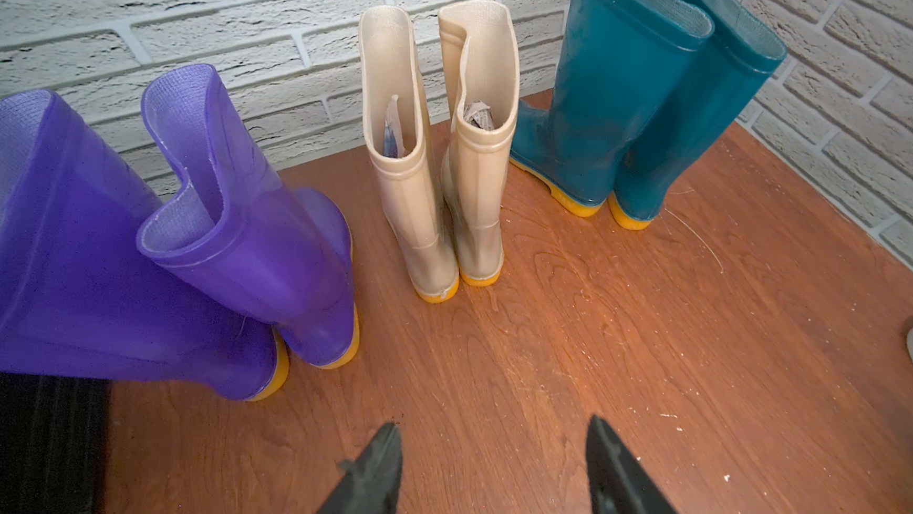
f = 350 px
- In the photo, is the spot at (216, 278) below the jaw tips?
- No
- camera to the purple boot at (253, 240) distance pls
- 20.5 centimetres
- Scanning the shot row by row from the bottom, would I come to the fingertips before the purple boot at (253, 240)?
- Yes
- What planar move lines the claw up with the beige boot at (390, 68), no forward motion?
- 9.2 centimetres to the left, then 6.7 centimetres up
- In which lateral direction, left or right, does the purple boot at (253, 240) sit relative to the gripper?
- Left
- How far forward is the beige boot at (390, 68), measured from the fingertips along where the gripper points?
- 27.2 centimetres
